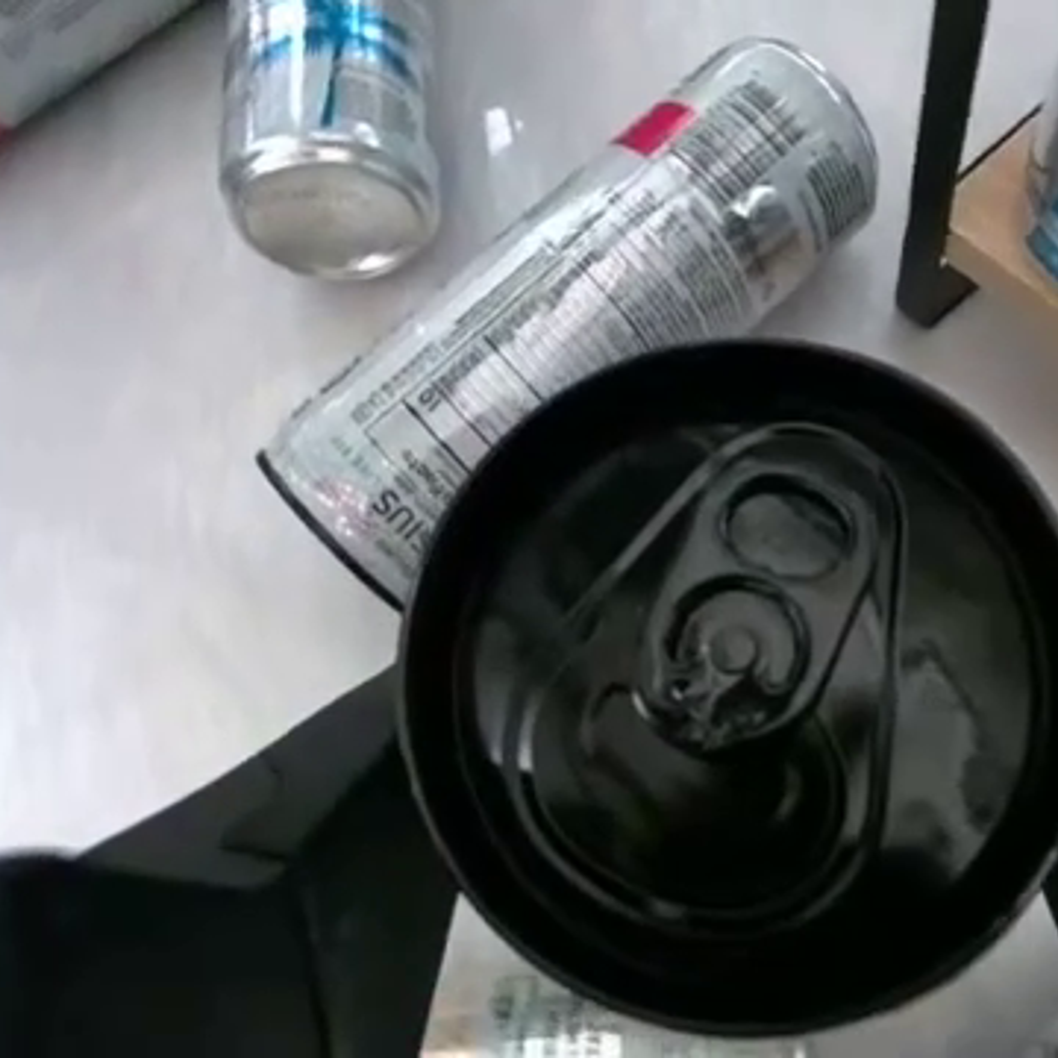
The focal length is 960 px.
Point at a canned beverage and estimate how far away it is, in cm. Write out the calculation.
Pixel: (686, 230)
Endpoints: (324, 539), (845, 94)
Apparent size = √((845 - 324)² + (539 - 94)²) = 685 px
Physical size ≈ 15.4 cm
Depth = focal length · physical size / apparent size = 960 · 15.4 / 685 = 21.6 cm
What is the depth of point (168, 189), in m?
0.314
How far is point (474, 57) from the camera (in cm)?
31.6
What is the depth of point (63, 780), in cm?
24.8
